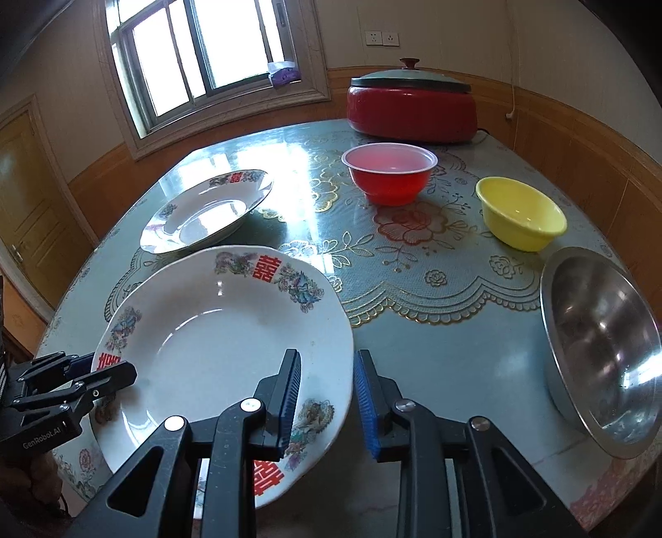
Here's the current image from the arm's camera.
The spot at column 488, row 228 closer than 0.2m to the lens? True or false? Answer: False.
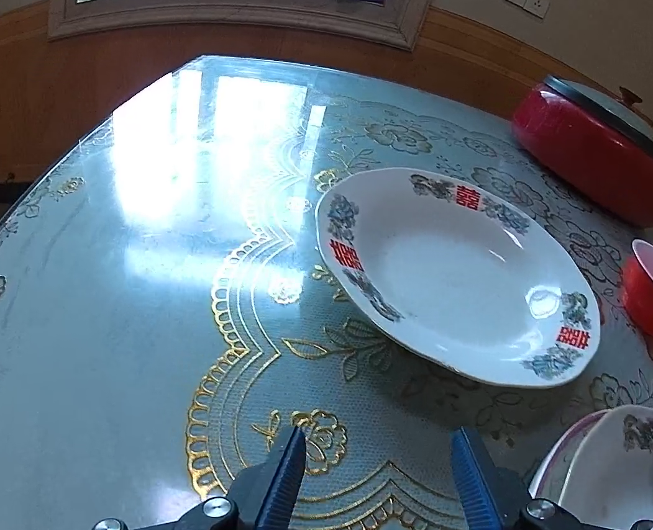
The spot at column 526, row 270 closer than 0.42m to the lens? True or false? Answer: True.
